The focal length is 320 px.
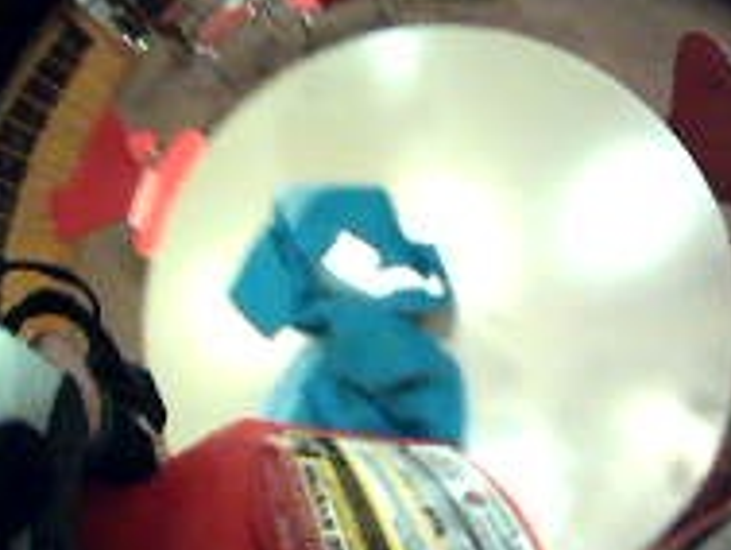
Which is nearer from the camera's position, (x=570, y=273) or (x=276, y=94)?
(x=570, y=273)

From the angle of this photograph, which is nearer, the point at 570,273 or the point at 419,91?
the point at 570,273

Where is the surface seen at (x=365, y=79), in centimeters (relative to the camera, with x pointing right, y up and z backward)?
(-1.6, 30.0, -43.6)

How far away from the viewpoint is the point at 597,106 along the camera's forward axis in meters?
0.32

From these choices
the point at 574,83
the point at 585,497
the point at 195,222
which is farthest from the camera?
the point at 195,222

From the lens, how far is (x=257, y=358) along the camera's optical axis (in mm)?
381

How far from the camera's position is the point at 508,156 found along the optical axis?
13.59 inches

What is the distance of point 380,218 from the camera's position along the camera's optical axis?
1.210 ft

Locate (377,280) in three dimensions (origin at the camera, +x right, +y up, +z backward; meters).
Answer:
(0.013, -0.006, -0.356)

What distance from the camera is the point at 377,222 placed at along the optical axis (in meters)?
0.37

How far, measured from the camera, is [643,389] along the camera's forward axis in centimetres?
23.9

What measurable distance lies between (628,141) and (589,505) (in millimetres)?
474

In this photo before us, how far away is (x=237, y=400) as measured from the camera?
1.229ft

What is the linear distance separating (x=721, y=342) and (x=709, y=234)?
145mm

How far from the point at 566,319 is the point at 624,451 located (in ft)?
0.58

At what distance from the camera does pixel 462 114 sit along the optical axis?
1.233 feet

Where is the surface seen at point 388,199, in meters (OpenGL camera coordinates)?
(0.025, 0.090, -0.375)

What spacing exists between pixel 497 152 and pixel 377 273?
208 mm

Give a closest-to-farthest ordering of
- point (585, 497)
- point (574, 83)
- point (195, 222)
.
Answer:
point (585, 497) → point (574, 83) → point (195, 222)

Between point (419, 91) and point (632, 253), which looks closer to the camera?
point (632, 253)

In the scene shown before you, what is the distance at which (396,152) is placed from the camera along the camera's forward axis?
0.39 m

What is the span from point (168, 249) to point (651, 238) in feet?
2.29

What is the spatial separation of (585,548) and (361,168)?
57.3 centimetres
